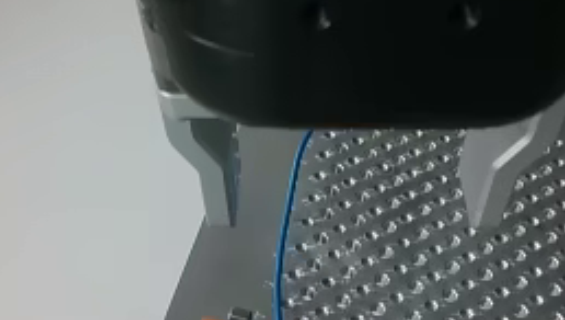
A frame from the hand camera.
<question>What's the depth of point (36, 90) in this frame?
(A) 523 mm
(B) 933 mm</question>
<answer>A</answer>
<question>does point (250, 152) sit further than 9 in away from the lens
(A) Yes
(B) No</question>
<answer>A</answer>
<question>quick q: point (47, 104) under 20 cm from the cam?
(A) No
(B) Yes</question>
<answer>A</answer>
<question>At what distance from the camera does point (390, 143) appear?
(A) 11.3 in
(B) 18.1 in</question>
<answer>B</answer>
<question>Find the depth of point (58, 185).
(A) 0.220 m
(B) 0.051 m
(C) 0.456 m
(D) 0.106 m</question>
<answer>C</answer>
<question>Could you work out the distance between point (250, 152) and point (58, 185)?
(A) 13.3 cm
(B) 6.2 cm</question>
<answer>A</answer>
